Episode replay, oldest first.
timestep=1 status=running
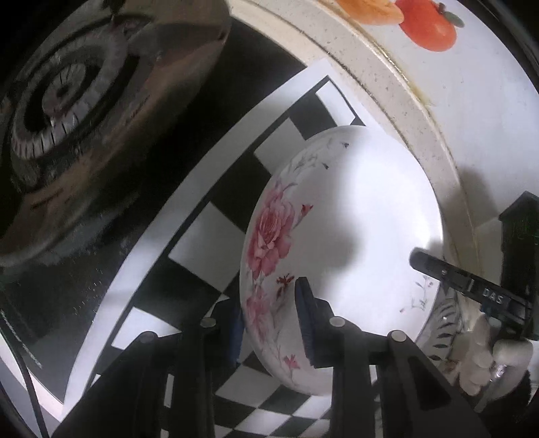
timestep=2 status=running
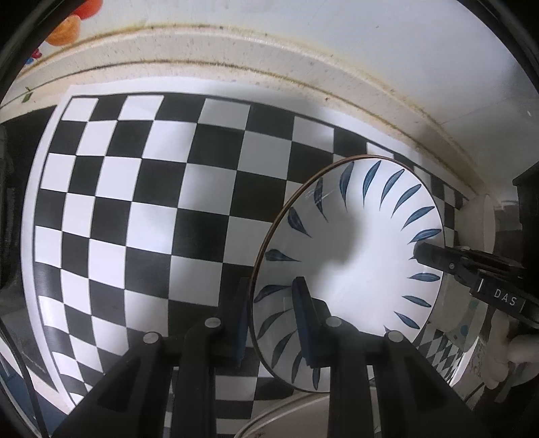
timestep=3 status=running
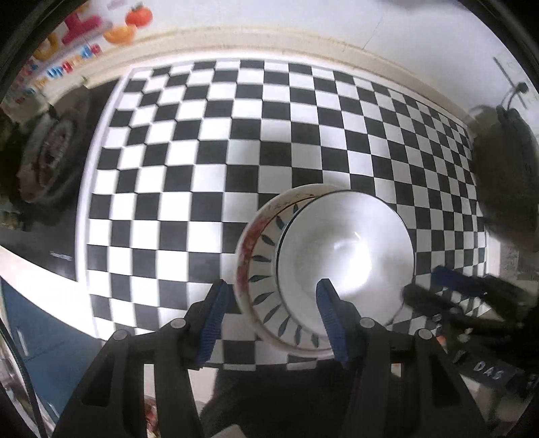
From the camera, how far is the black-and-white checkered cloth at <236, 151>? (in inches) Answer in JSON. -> {"value_in": 10.2}
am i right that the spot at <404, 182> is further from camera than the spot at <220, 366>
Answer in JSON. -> {"value": true}
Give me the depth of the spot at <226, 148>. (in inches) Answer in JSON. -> {"value_in": 10.1}
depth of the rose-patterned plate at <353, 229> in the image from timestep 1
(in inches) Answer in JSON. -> {"value_in": 5.4}
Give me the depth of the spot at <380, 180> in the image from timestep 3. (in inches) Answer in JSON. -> {"value_in": 10.9}
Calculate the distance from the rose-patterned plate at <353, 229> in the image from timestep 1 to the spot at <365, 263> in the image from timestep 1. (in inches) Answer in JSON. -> {"value_in": 1.2}
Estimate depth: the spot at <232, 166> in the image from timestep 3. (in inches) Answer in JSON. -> {"value_in": 10.1}
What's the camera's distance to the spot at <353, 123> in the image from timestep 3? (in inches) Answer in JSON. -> {"value_in": 11.1}
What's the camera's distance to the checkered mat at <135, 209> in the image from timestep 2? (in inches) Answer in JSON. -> {"value_in": 5.8}
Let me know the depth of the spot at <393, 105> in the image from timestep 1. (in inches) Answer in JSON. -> {"value_in": 6.6}
